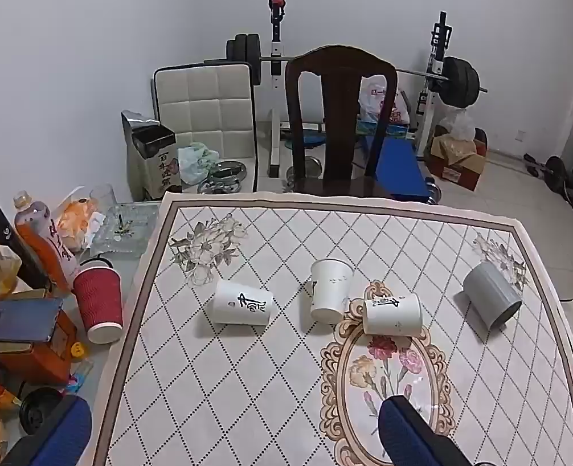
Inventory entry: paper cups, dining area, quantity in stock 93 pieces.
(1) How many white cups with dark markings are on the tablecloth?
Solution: There are three white cups with dark markings on the tablecloth.
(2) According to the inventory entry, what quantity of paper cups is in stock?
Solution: The inventory entry lists 93 pieces in stock.
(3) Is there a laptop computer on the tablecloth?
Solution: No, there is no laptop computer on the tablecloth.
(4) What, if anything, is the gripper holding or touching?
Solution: The gripper is not holding or touching anything.
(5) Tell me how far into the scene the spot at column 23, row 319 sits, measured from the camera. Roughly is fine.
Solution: It's about 0.4 metres away.
